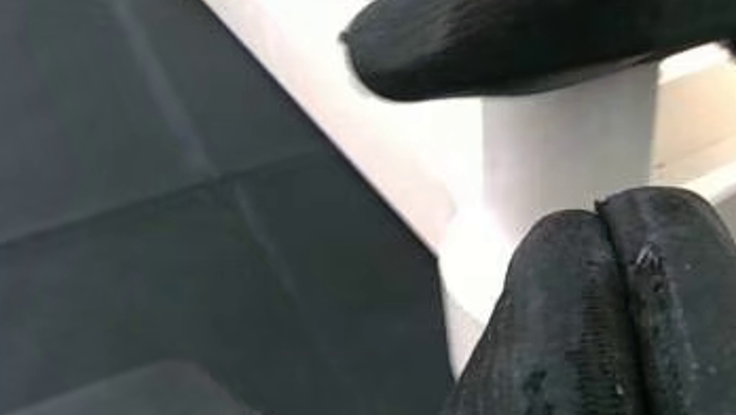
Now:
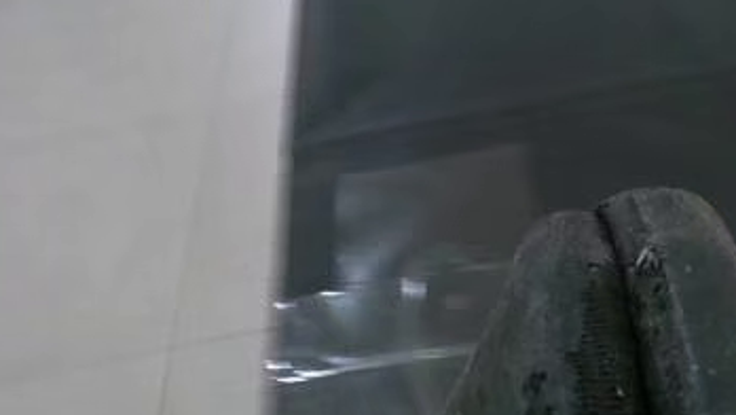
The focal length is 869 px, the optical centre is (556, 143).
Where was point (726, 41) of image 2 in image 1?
[215, 142]
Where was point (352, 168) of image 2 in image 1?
out of view
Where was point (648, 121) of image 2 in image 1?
[115, 236]
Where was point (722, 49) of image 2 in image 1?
[209, 151]
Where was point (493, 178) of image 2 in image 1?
out of view
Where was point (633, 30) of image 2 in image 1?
[118, 142]
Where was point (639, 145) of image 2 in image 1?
[101, 262]
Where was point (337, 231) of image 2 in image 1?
out of view
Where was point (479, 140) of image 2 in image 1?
out of view
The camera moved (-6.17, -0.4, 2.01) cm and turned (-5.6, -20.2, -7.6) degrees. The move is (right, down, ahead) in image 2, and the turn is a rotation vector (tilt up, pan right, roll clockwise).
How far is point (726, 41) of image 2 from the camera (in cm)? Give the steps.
In image 1: (215, 142)
Lens distortion: small
With the camera's turn undone = (215, 142) rotated by (5.6, 20.2, 7.6) degrees = (544, 36)
Disparity in x = 544 − 726 = -182 px
Pixels from centre = 544 − 556 = -12 px
Depth = (focal length × move right − pixels from centre × move ahead) / disparity = (869 × (-6.17) − (-12) × 2.01) / (-182) = (-5361.73 − (-24.12)) / (-182) = -5337.61 / (-182) = 29.3 cm
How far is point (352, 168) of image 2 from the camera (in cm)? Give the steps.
In image 1: out of view, so can't triangulate
Depth by eye ≈ 25.1 cm
